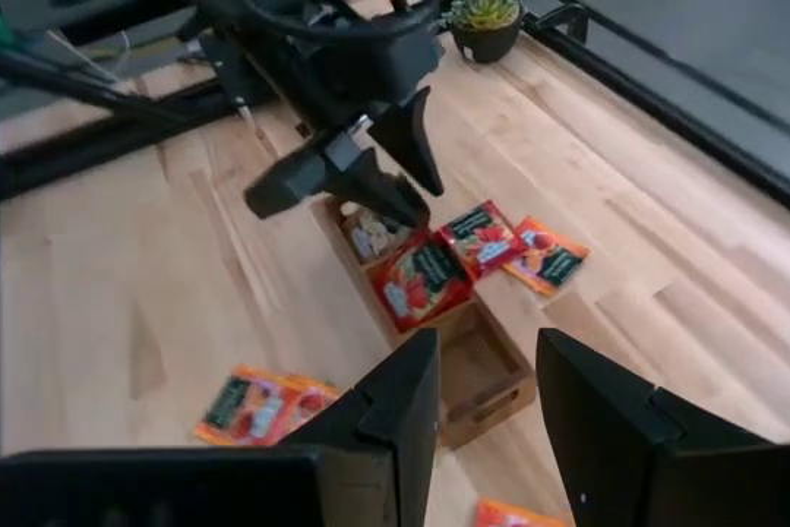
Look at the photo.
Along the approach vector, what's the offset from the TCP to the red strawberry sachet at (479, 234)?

36 centimeters ahead.

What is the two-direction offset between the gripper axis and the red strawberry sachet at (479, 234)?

Move the gripper 2 centimeters right and 8 centimeters down.

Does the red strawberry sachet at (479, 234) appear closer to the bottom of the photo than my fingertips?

No.

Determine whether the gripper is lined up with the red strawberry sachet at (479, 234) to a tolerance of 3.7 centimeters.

No.

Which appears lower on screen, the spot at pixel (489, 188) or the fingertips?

The fingertips are lower in the 2D image.

